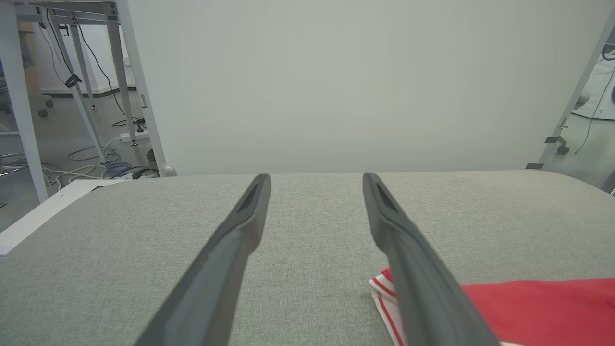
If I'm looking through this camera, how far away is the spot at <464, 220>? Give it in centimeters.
34.7 centimeters.

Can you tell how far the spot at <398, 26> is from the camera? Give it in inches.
21.8 inches.

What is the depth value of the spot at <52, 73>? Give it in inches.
84.5 inches.

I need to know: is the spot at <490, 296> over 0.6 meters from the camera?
No.

